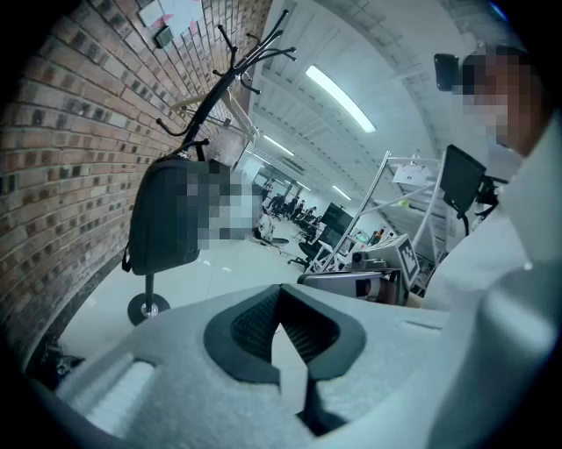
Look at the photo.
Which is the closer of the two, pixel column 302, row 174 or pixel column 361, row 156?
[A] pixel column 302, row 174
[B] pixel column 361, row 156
B
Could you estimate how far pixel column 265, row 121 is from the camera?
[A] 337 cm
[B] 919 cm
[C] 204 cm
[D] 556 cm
A
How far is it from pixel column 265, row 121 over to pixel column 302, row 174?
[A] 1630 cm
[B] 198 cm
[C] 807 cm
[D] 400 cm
B
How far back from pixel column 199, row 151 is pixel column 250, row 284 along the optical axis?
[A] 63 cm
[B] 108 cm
B
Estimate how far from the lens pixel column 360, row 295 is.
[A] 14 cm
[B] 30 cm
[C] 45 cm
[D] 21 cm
A
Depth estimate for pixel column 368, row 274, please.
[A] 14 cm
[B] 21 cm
A
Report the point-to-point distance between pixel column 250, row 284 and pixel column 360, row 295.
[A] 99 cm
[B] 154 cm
B
